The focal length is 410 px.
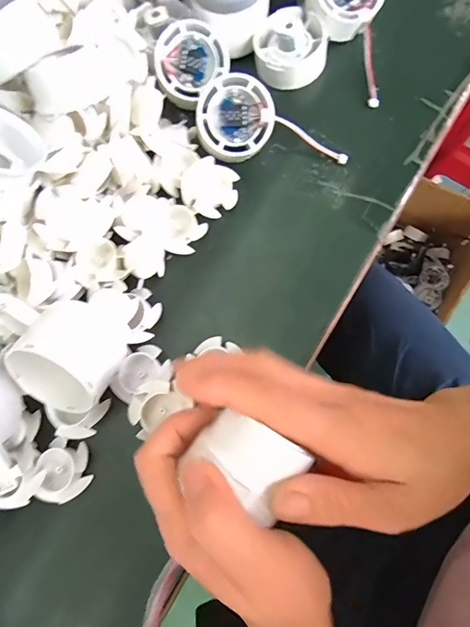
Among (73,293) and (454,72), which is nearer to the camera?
(73,293)

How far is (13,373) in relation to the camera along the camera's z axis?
0.823 ft

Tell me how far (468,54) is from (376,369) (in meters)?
0.308

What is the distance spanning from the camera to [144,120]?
0.311 metres

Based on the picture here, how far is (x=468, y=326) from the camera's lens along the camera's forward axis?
1.023 metres

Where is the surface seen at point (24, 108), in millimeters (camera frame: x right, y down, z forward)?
(-144, -140, 284)

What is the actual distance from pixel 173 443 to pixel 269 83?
0.958 ft

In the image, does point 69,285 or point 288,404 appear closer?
point 288,404

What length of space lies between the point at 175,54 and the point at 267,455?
29.9 cm

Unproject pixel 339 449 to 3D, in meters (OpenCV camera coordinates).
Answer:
(0.047, 0.062, 0.184)

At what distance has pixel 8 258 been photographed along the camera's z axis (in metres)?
0.268

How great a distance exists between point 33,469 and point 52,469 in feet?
0.038

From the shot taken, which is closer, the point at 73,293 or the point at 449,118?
the point at 73,293

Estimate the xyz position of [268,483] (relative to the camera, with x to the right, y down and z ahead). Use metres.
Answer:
(0.015, 0.076, 0.179)

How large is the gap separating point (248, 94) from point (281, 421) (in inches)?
9.29

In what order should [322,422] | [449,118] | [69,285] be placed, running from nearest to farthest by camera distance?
[322,422] → [69,285] → [449,118]

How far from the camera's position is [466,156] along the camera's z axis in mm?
933

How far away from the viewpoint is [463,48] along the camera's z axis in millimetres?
337

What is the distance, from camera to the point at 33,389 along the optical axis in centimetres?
25.9

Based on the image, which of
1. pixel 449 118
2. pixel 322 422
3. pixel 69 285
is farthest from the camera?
pixel 449 118

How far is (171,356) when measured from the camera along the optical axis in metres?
0.289

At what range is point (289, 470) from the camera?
0.602 ft

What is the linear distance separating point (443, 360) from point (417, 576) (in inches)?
8.97
